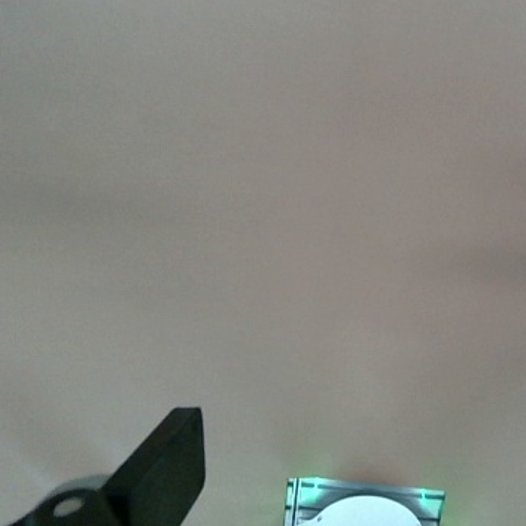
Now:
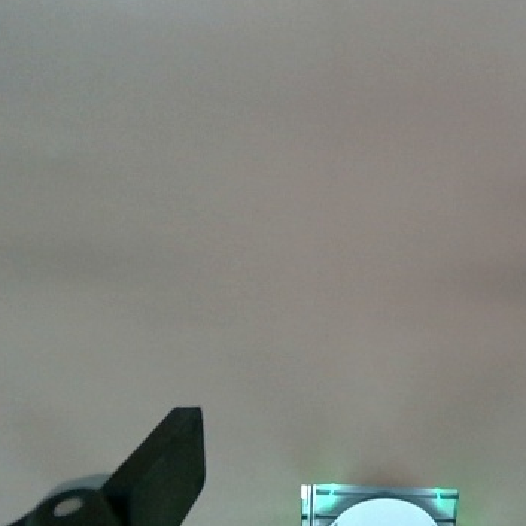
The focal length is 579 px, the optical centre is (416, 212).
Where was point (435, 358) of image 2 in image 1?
[433, 360]
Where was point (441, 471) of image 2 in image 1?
[429, 470]
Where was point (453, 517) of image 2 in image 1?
[437, 518]
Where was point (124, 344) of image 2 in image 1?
[114, 326]
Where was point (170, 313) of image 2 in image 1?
[164, 297]
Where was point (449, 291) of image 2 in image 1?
[453, 295]
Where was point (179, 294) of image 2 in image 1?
[175, 279]
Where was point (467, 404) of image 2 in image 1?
[461, 408]
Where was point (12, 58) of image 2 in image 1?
[12, 21]
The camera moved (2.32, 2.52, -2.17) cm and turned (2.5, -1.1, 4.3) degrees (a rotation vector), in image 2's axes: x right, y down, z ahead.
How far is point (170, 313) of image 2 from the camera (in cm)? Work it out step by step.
Same point in image 1: (164, 297)
Lens distortion: small
Corrected for the turn = (164, 297) rotated by (-2.5, 1.1, -4.3) degrees = (183, 340)
Disparity in y = 340 - 313 = 27 px
Pixels from centre = 340 - 212 = 128 px
Depth = (focal length * move down - pixels from centre * move ahead) / disparity = (579 * 2.52 - 128 * (-2.17)) / 27 = (1459.08 - (-277.76)) / 27 = 1736.84 / 27 = 64.3 cm
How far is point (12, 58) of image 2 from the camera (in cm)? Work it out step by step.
Same point in image 1: (12, 21)
Lens distortion: too large to triangulate
Depth ≈ 54.7 cm
